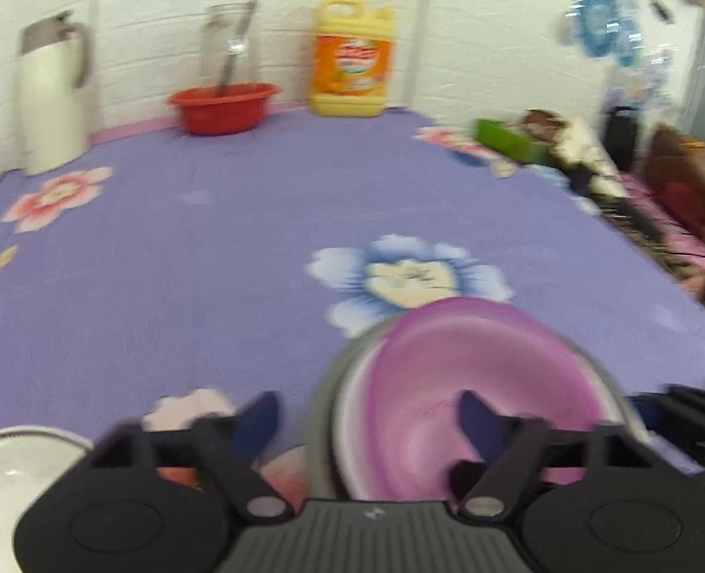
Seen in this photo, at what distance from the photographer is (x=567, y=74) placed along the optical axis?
2.938 feet

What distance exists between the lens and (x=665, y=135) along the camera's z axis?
3.168 ft

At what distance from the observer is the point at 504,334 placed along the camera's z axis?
0.148 m

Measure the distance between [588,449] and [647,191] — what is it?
1.351 m

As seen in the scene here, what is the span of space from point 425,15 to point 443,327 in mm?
814

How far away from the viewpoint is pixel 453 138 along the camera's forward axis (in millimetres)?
593

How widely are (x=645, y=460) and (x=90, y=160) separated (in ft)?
2.134

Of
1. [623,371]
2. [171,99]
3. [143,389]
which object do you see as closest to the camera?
[143,389]

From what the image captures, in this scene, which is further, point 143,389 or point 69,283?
point 69,283

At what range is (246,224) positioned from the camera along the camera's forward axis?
0.306m

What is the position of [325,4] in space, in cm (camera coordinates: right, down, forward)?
(-5.8, -49.9, 51.7)

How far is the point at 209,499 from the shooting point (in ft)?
0.189

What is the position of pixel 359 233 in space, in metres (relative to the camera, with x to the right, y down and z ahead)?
(0.005, -0.044, 0.307)

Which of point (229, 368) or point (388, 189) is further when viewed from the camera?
point (388, 189)

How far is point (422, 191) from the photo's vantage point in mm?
389

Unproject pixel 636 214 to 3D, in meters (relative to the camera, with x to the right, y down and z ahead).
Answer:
(0.640, -0.177, 0.654)

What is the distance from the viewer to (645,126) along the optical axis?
1.174 metres

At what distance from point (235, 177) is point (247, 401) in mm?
284

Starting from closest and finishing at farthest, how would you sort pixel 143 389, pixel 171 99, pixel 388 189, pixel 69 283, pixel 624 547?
pixel 624 547, pixel 143 389, pixel 69 283, pixel 388 189, pixel 171 99

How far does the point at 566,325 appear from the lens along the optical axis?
9.50 inches

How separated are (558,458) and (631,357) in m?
0.212

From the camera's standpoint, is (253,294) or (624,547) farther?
(253,294)

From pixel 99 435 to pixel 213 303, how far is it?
11.0 cm
